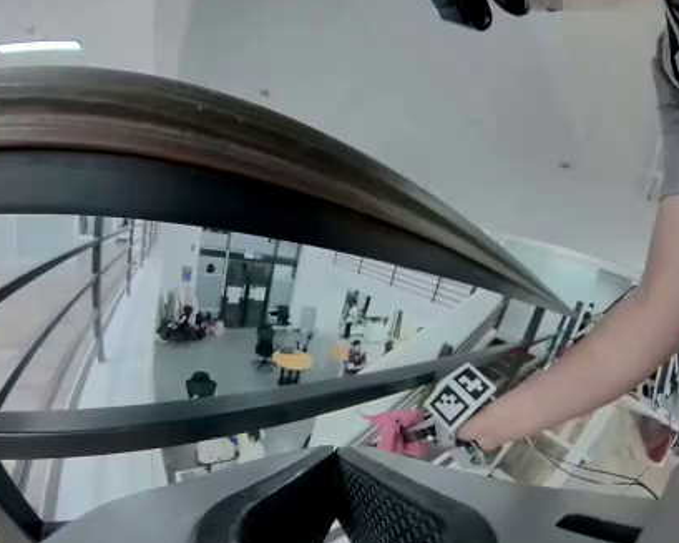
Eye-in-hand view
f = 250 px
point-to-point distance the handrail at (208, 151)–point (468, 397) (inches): 16.7
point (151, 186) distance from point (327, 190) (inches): 5.2
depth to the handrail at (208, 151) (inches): 6.1
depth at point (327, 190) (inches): 8.3
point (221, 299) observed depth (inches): 313.5
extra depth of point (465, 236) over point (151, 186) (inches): 7.6
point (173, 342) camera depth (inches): 251.6
